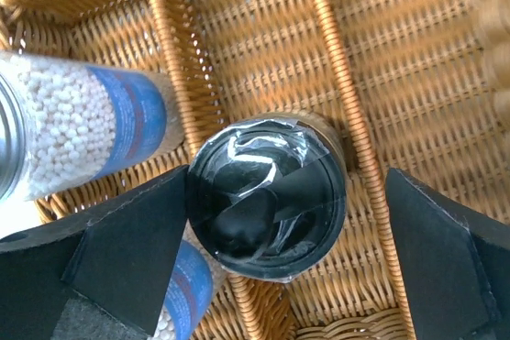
Input: Is the basket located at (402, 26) within a radius of 20 centimeters around the gripper fingertips? Write 1 for yes and 0 for no.
Output: 1
